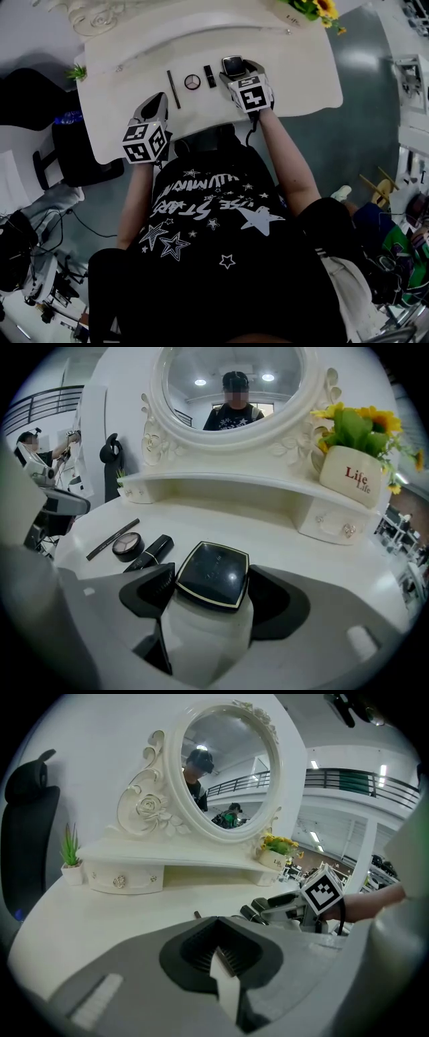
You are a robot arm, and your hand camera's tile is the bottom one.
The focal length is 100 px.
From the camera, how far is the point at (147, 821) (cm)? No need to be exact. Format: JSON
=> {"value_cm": 23}
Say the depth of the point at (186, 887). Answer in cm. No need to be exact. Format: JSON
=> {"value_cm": 27}
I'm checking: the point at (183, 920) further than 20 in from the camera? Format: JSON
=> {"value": false}
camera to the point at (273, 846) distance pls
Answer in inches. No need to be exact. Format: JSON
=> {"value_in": 16}
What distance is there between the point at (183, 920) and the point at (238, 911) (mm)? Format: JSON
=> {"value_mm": 137}
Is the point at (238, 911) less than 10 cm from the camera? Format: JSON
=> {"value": false}
